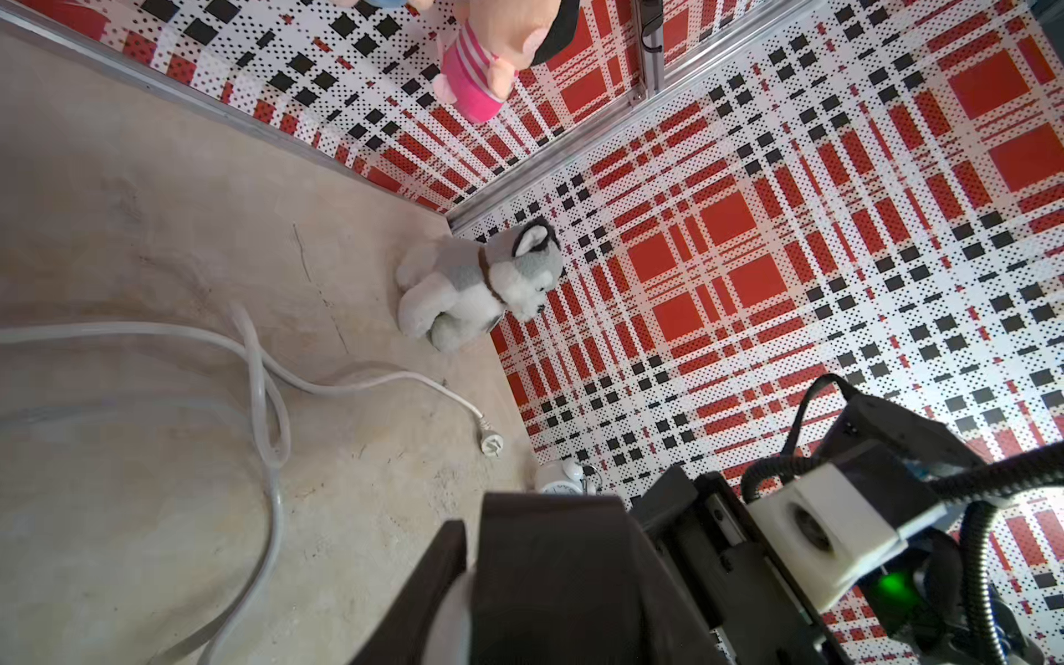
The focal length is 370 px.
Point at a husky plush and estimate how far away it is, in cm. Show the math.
Location: (463, 280)
Opposite edges: (398, 308), (562, 261)
Span in the image = √((562 − 398)² + (308 − 261)²) = 171 px
Real span ≈ 22.7 cm
Distance from the camera = focal length × real span ÷ span in the image = 370 × 22.7 ÷ 171 = 49.1 cm
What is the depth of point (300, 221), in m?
0.42
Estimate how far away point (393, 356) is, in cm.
47.2
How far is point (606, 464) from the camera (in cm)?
74.1
